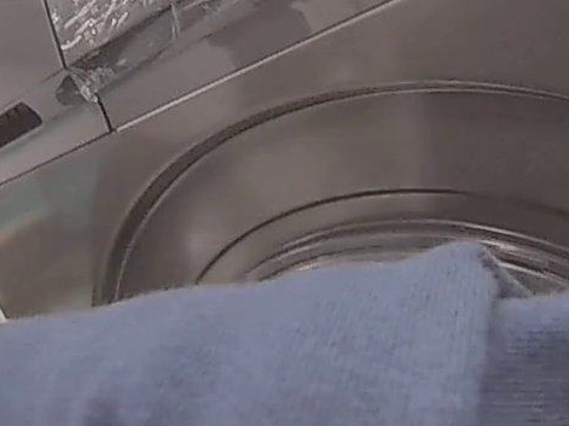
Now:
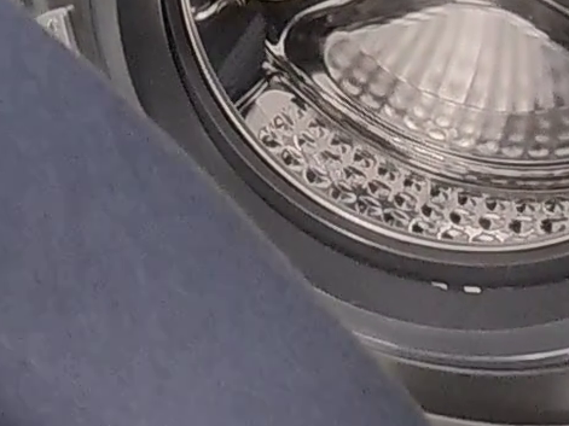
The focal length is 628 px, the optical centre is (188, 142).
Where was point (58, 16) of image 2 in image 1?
hidden
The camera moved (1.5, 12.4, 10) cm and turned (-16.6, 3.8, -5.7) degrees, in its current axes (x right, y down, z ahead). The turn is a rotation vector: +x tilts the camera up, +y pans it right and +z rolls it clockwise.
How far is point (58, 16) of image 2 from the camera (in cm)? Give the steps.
Same point in image 1: hidden, so can't triangulate
Depth ≈ 34.5 cm
